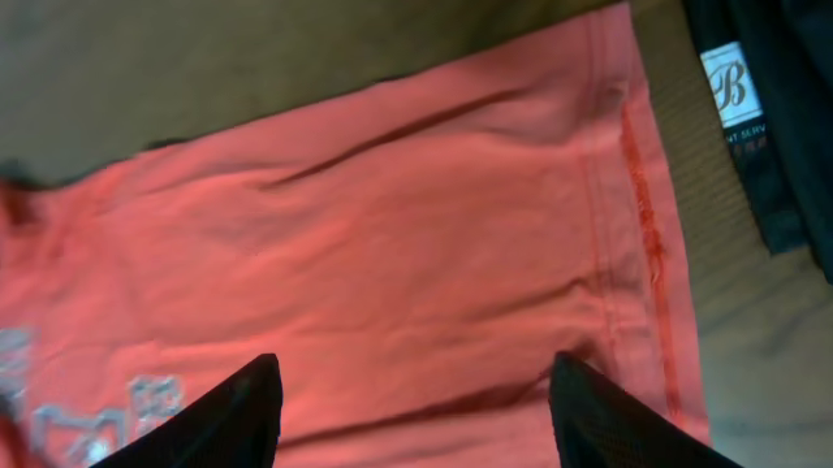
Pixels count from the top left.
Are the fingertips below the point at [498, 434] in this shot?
No.

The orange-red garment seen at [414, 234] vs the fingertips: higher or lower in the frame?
The orange-red garment seen at [414, 234] is higher in the frame.

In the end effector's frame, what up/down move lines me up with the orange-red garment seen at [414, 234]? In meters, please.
It's 0.033 meters down.

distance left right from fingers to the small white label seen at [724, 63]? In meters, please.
Around 0.145 meters to the right.

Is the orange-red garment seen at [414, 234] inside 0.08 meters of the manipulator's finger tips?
no

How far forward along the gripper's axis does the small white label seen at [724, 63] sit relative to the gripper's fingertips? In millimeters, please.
Still 139 millimeters.

